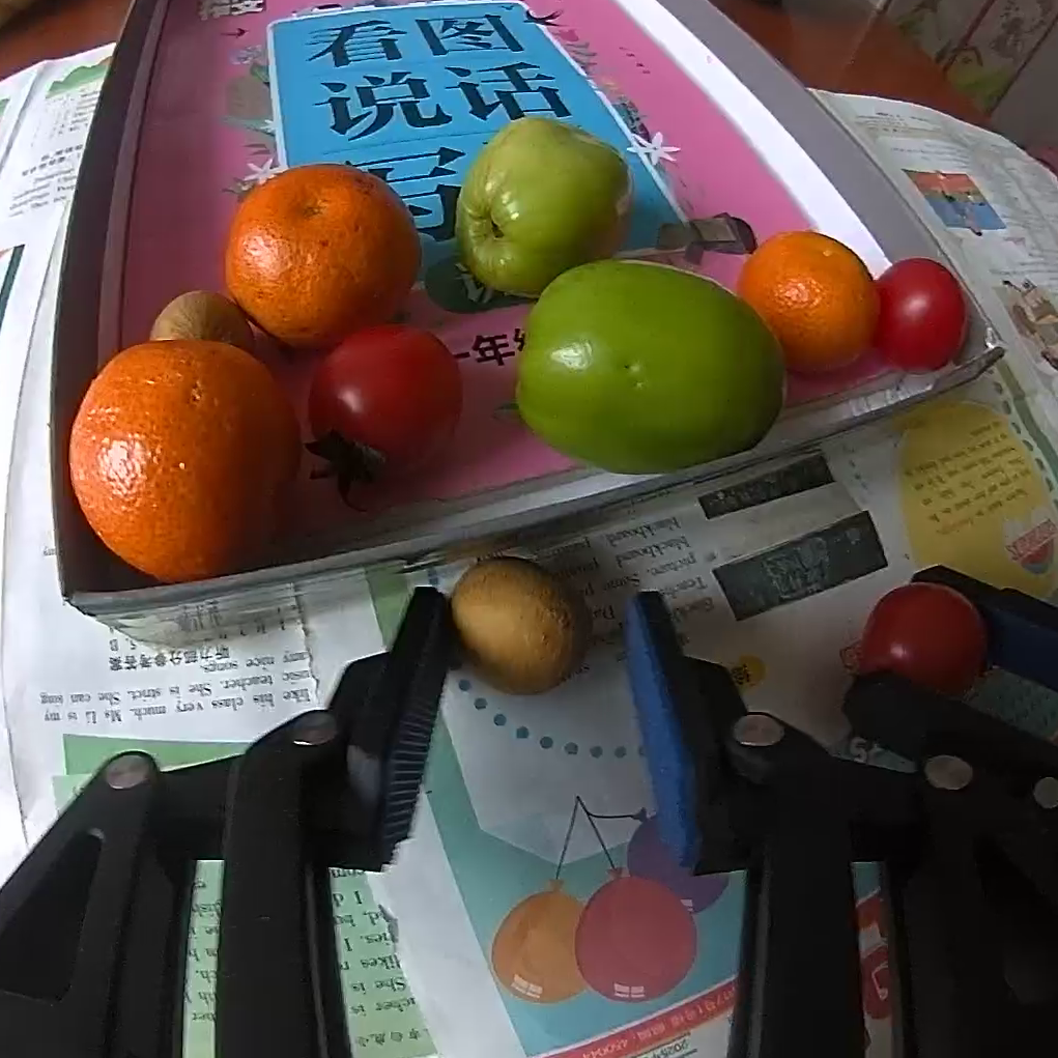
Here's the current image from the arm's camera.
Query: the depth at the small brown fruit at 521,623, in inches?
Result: Approximately 4.3 in.
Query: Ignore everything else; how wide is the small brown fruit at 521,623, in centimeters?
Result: 2.7 cm
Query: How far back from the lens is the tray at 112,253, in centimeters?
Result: Its depth is about 13.3 cm.
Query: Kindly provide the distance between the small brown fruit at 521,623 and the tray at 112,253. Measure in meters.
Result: Around 0.136 m.
